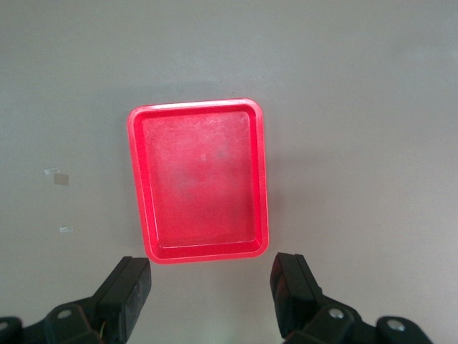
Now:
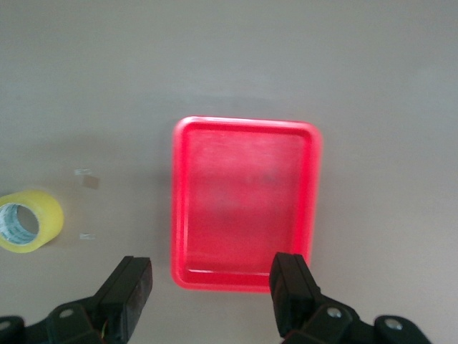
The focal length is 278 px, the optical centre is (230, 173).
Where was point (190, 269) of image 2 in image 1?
[164, 246]
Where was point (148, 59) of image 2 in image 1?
[93, 58]
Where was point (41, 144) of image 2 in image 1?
[10, 150]
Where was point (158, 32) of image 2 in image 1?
[98, 32]
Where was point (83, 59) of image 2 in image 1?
[33, 66]
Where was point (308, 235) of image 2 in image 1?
[264, 202]
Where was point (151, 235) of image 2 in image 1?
[124, 220]
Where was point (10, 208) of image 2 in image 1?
out of view
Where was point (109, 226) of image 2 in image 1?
[84, 217]
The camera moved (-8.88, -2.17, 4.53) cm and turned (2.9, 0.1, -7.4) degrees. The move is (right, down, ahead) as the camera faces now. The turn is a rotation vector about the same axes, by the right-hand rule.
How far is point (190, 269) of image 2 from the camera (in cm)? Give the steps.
Same point in image 1: (164, 246)
Lens distortion: small
Corrected for the turn = (164, 246) rotated by (-2.9, -0.1, 7.4) degrees = (153, 252)
Disparity in x = 153 - 190 = -37 px
Pixels from centre = 153 - 230 = -77 px
Depth = (focal length * move right - pixels from centre * move ahead) / disparity = (278 * (-8.88) - (-77) * 4.53) / (-37) = (-2468.64 - (-348.81)) / (-37) = -2119.83 / (-37) = 57.3 cm
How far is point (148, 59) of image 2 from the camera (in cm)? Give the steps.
Same point in image 1: (93, 58)
Lens distortion: small
Corrected for the turn = (93, 58) rotated by (-2.9, -0.1, 7.4) degrees = (110, 58)
Disparity in x = 110 - 148 = -38 px
Pixels from centre = 110 - 230 = -120 px
Depth = (focal length * move right - pixels from centre * move ahead) / disparity = (278 * (-8.88) - (-120) * 4.53) / (-38) = (-2468.64 - (-543.6)) / (-38) = -1925.04 / (-38) = 50.7 cm
